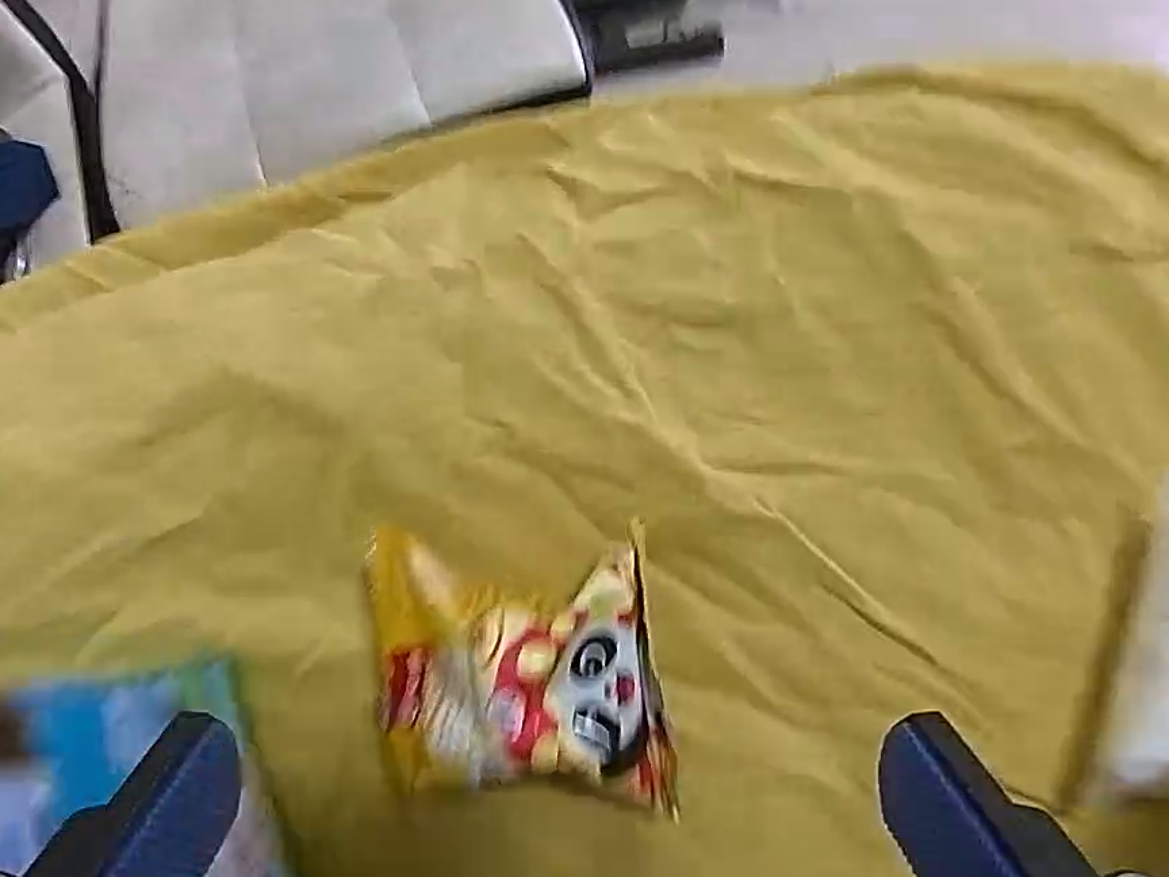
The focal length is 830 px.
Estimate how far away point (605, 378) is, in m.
0.232
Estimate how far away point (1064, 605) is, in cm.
22.0
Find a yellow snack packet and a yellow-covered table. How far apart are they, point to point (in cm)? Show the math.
Yellow snack packet: pixel (522, 678), depth: about 21.7 cm
Yellow-covered table: pixel (685, 320), depth: about 23.4 cm
Difference in the image plane: about 11.0 cm
Depth difference = 23.4 - 21.7 = 1.7 cm
Total distance = sqrt(difference in the image plane^2 + depth difference^2) = sqrt(11.0^2 + 1.7^2) = 11.1 cm
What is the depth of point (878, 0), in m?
1.078
